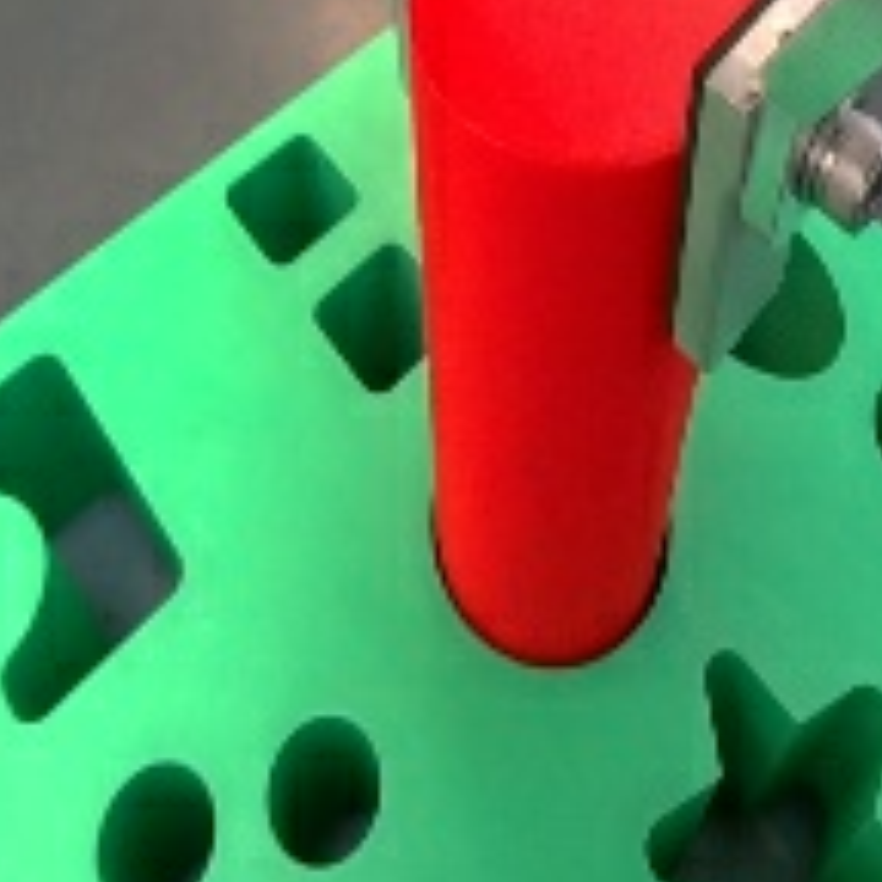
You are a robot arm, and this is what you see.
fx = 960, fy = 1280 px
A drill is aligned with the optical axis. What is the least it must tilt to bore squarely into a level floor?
30°
